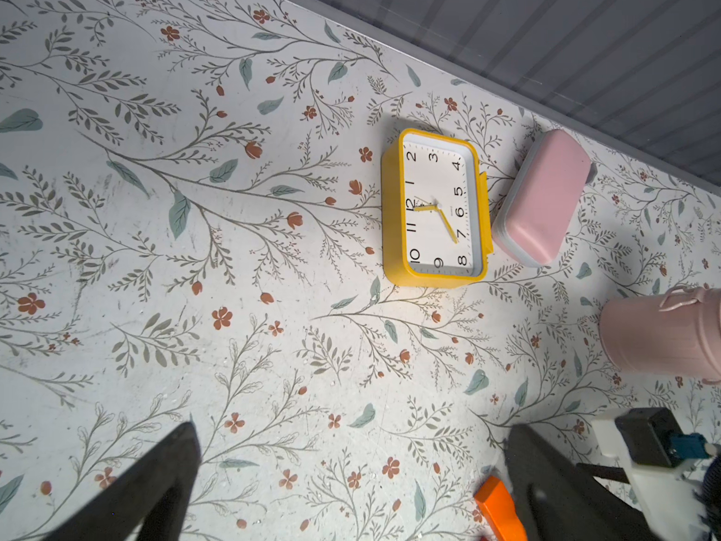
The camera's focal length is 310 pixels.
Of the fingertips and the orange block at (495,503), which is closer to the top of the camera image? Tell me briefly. The fingertips are nearer the top of the camera image than the orange block at (495,503).
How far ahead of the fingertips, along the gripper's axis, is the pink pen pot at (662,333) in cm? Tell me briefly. Around 21 centimeters forward.
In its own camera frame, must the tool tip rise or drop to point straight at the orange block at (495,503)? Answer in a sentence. It has to go down to point at the orange block at (495,503).
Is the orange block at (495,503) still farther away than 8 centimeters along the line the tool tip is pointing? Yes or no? Yes.
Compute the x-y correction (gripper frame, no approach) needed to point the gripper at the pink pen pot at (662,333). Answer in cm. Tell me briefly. You'd move 34 centimeters right and 13 centimeters down.
